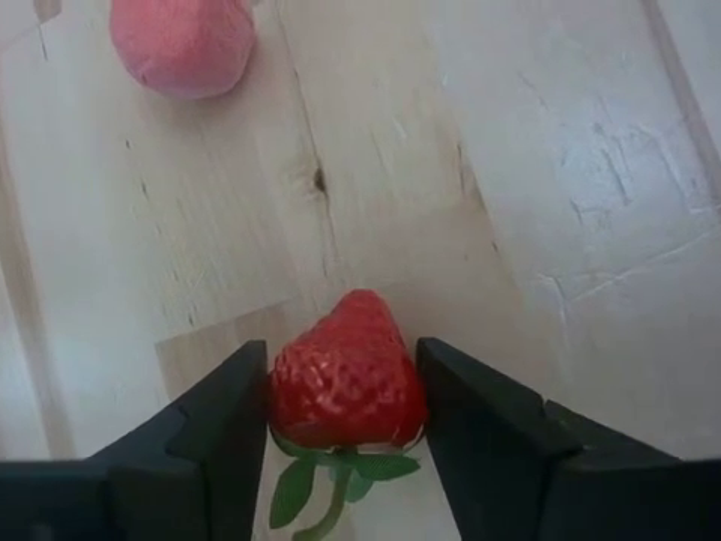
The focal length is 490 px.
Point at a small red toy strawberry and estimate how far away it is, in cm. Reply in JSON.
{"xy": [349, 404], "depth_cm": 8.7}
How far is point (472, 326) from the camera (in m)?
0.108
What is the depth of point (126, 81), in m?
0.134
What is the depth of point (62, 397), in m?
0.141
